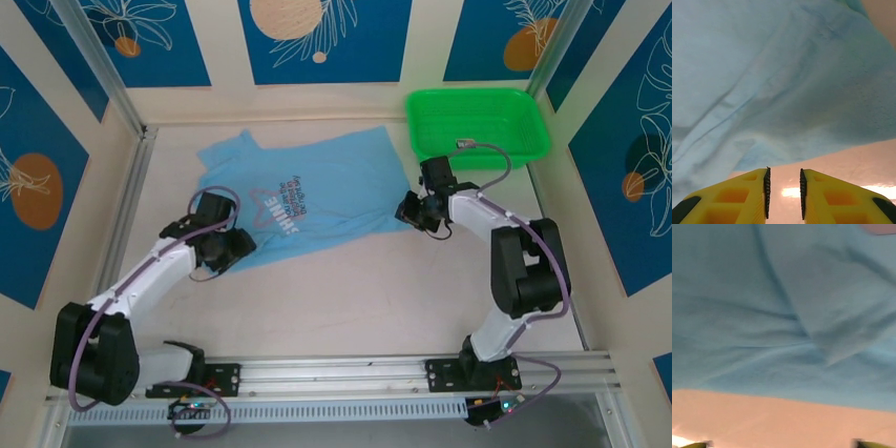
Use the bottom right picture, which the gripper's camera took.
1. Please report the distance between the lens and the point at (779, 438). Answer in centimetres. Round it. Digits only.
17
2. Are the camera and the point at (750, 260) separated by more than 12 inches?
No.
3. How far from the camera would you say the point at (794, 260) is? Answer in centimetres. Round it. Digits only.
15
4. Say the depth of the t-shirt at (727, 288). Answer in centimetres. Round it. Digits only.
14
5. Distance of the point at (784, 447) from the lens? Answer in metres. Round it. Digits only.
0.17
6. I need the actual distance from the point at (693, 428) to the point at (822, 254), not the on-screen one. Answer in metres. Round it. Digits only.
0.12
